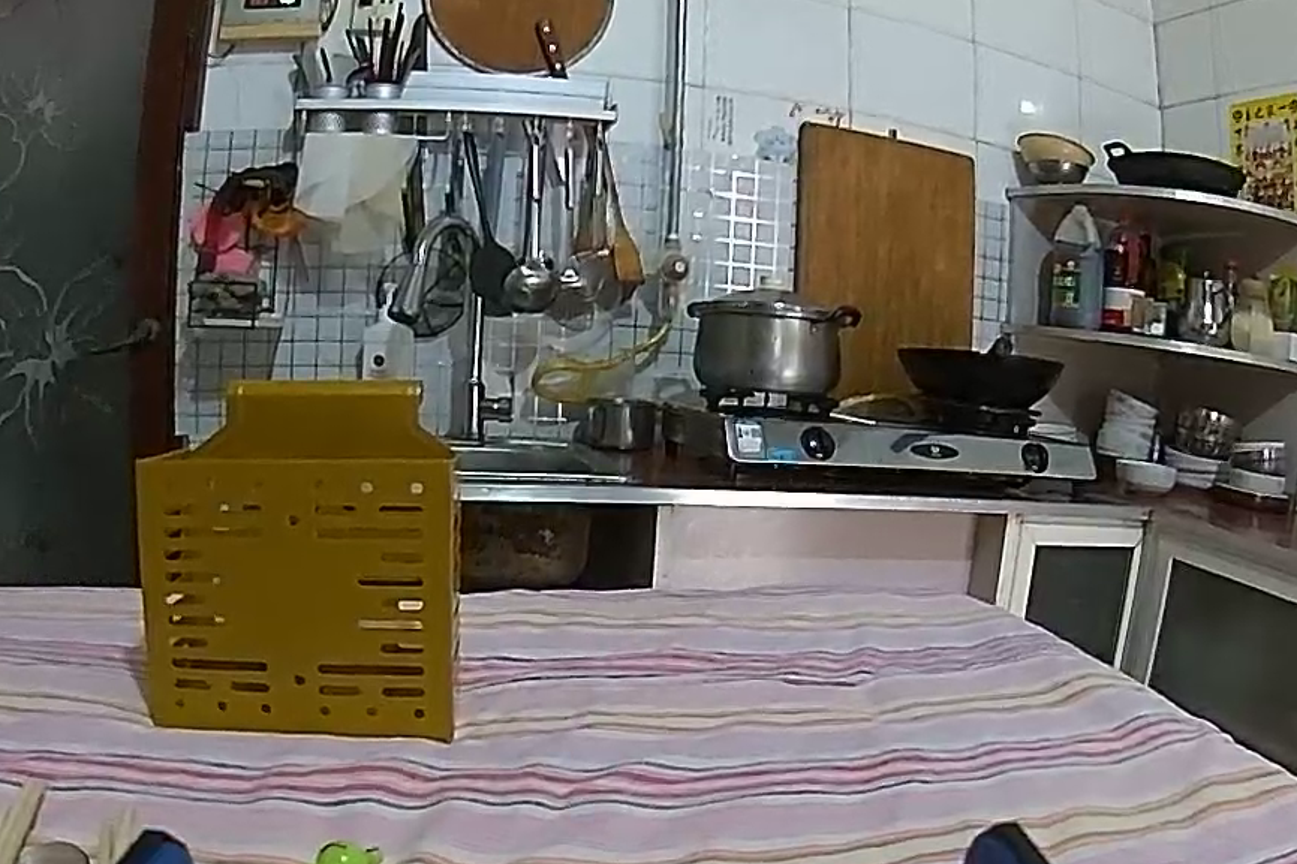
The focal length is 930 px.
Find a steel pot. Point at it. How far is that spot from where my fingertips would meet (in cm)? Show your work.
Where the fingertips would meet: at (580, 816), depth ≈ 12.9 cm
Steel pot: at (758, 345), depth ≈ 139.1 cm
Forward = object depth - fingertip depth = 139.1 - 12.9 = 126.2 cm
Right of the fingertips ≈ 28.7 cm
Down from the fingertips ≈ -37.4 cm
Straight-line distance = √(forward² + right² + down²) = √(126.2² + 28.7² + (-37.4)²) = 134.7 cm
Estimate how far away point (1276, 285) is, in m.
1.486
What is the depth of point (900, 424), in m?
1.413
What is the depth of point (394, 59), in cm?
150.5
